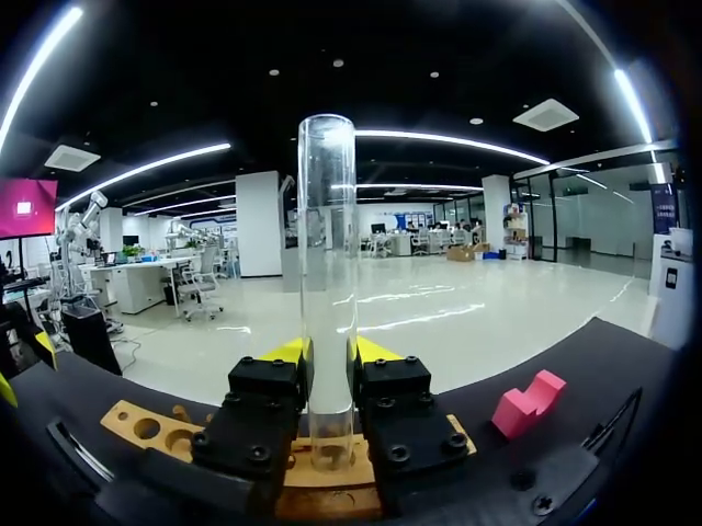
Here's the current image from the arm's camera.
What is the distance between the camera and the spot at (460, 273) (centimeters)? 409.8 cm.
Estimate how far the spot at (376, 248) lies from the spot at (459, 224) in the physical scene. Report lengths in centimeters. 219.5 cm.
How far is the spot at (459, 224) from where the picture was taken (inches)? 203.1 in.
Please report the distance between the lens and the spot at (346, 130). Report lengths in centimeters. 9.4 cm.
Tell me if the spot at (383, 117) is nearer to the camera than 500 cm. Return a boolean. True
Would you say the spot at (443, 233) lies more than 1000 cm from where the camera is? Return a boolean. False
